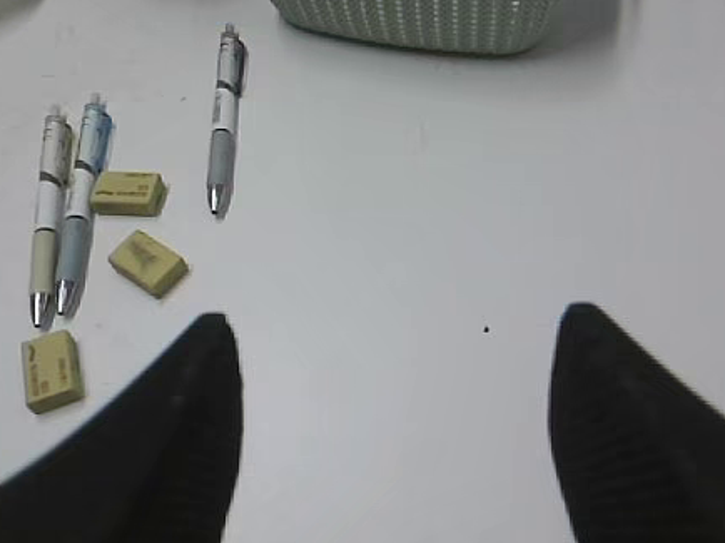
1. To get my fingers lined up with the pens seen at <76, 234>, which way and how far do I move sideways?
0.154 meters left
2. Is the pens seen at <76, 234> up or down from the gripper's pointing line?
down
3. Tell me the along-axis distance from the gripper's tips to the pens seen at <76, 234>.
roughly 0.268 meters
